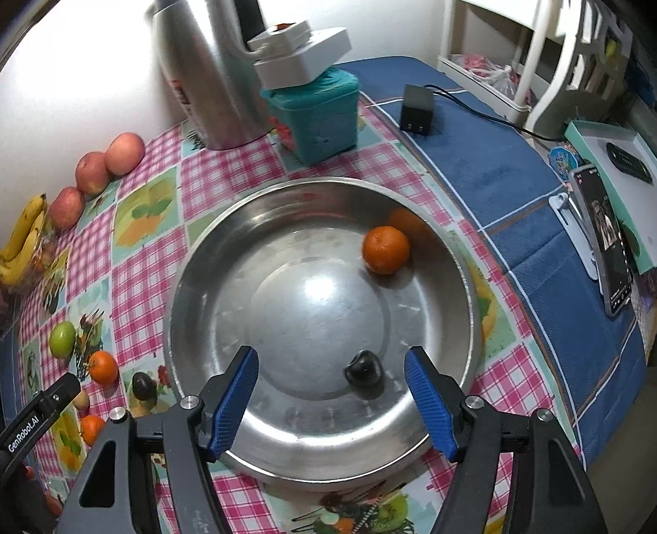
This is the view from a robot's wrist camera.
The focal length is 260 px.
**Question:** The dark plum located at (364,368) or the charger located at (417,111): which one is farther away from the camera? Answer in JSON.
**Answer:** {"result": "charger"}

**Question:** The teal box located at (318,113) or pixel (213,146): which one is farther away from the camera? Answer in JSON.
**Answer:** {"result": "pixel (213,146)"}

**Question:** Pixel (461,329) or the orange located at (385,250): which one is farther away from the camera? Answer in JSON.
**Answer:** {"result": "orange located at (385,250)"}

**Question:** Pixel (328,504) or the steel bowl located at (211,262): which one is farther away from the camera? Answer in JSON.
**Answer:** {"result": "steel bowl located at (211,262)"}

